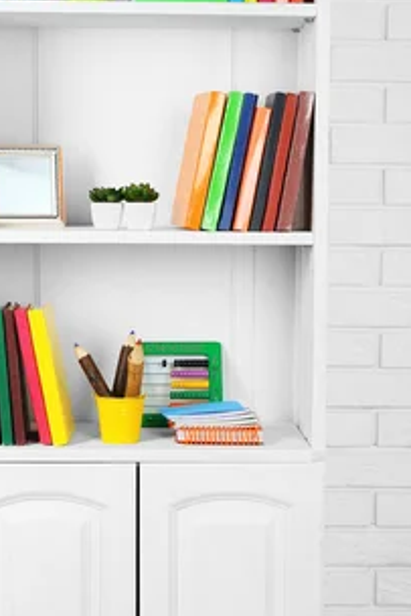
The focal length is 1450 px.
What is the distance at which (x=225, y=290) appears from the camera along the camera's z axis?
2876 millimetres

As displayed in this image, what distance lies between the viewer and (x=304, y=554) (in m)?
2.63

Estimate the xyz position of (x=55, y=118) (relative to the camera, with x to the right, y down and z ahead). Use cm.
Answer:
(-29, -37, 283)

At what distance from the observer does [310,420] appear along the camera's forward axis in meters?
2.65

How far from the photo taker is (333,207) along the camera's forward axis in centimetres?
290

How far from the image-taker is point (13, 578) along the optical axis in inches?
102

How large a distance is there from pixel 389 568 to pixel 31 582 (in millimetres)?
788

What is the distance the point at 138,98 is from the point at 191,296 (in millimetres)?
402

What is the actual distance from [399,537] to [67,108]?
3.59 feet

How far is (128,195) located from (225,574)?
2.33 feet

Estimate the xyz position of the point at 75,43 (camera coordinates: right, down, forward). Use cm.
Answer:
(-25, -51, 282)

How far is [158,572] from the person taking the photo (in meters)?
2.61

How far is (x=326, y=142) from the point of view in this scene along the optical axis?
256 centimetres

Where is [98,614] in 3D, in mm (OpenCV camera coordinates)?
(-195, 557, 2612)

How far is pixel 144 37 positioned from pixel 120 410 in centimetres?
74

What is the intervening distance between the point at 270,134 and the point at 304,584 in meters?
0.81

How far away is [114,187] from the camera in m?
2.83

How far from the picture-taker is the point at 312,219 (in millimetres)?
2607
